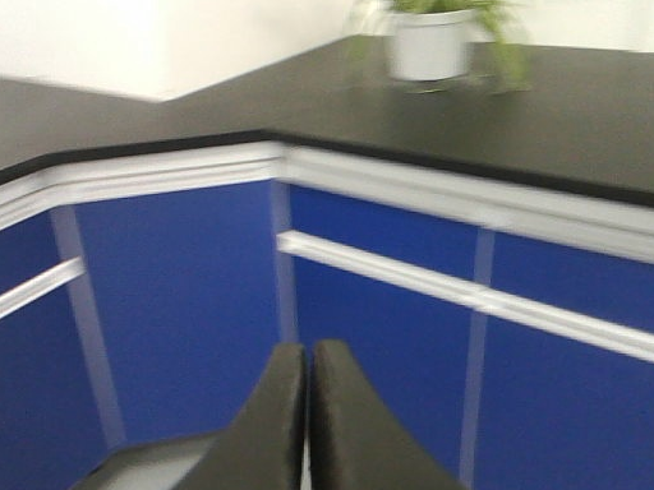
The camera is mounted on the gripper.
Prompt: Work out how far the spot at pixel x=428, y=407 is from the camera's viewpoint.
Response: 41.7 inches

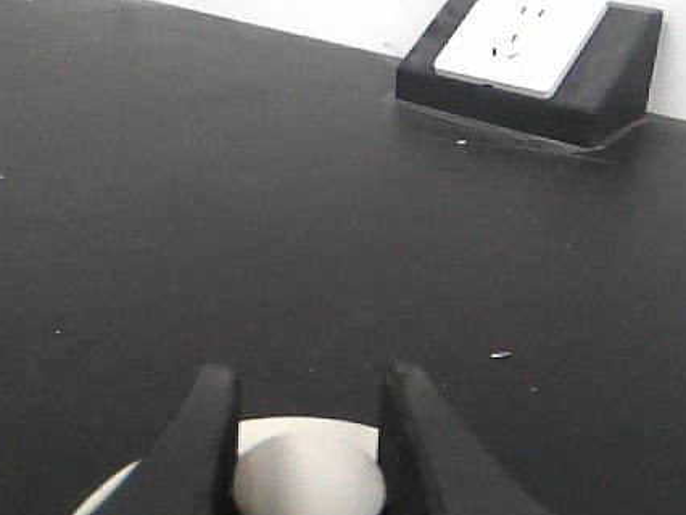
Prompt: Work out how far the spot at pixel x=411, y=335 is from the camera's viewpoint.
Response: 12.4 inches

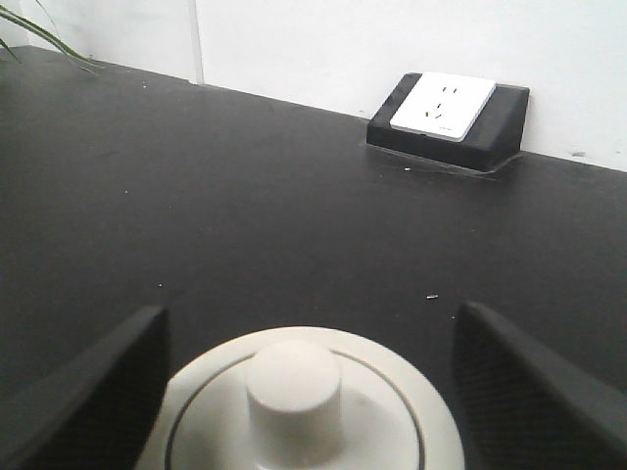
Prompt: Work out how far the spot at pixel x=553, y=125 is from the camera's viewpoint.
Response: 19.9 inches

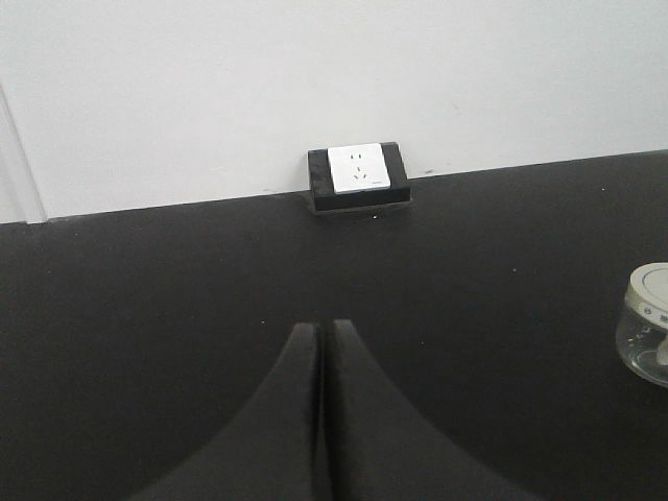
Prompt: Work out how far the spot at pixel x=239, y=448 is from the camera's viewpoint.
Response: 2.7 inches

